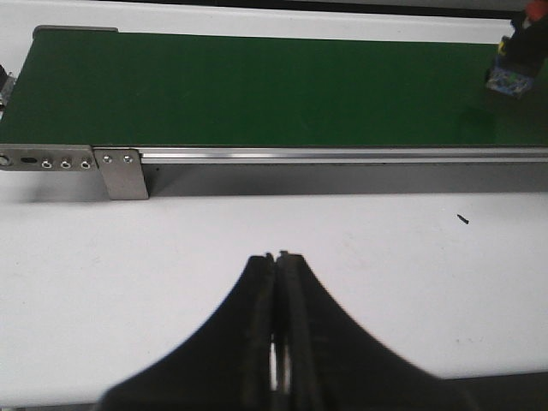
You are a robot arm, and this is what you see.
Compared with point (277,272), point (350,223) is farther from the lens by 0.28 m.
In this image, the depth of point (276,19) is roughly 0.58 m.
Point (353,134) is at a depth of 0.37 m.
